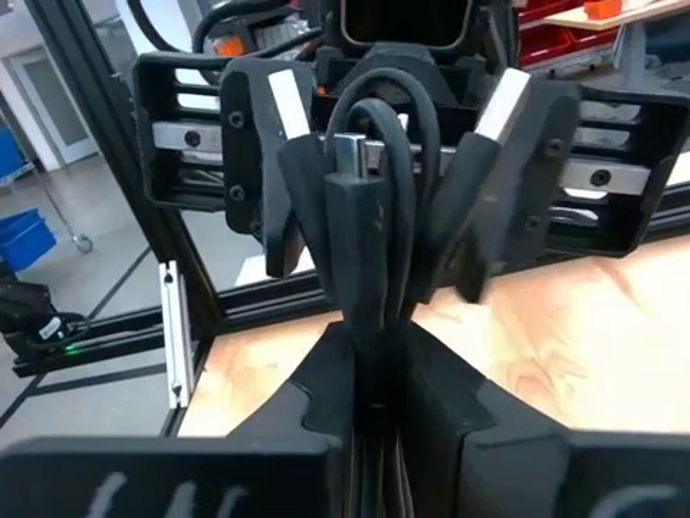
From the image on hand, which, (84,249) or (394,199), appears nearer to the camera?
(394,199)

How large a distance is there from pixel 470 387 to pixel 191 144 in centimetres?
13.5

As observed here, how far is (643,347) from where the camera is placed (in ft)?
1.15

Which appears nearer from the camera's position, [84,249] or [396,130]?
[396,130]

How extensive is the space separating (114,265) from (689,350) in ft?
10.58

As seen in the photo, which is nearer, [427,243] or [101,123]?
[427,243]

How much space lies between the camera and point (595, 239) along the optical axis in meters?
0.17

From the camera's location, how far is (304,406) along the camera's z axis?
0.215 ft

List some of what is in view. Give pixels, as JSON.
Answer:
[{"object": "dark bundled USB-C cable", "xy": [374, 173]}]

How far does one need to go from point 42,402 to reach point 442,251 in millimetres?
2315

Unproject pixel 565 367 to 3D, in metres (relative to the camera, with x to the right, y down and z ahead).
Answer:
(0.164, 0.081, 0.353)

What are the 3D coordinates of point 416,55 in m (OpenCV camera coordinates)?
(0.024, -0.069, 0.158)

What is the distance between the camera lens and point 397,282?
0.295ft

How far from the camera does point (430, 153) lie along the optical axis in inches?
3.77

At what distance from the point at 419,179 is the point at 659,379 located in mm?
318

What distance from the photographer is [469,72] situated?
15.6 centimetres

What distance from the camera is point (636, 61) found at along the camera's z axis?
86.87 inches

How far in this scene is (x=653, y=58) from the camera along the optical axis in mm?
2365
